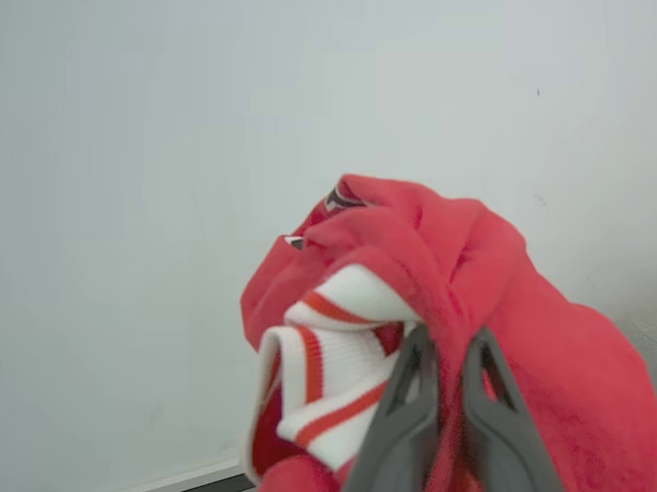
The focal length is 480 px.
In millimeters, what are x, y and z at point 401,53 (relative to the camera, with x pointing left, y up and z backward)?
(-95, 246, -637)

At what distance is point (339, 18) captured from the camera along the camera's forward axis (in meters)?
0.611

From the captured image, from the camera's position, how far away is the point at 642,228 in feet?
2.673

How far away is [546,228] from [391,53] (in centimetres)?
37.8

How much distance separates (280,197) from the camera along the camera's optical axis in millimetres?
669

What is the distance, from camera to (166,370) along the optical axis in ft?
2.346

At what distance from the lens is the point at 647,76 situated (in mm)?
712

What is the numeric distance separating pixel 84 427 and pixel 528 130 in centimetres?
76.6

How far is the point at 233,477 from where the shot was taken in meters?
0.786

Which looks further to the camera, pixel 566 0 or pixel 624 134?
pixel 624 134

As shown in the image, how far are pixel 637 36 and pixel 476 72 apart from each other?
283mm

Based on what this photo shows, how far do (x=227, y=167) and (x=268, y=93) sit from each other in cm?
10.1

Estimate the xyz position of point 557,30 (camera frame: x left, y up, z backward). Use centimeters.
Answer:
(-32.3, 31.1, -66.5)

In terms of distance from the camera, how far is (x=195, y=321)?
2.297 feet

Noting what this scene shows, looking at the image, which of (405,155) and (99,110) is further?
(405,155)

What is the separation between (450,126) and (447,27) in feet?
0.404

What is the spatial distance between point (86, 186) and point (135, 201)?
5.1cm

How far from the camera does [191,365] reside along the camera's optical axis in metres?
0.720

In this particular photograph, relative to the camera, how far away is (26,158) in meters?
0.601

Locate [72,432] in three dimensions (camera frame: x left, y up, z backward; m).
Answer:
(0.347, -0.258, -0.715)

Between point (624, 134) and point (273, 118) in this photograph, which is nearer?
point (273, 118)
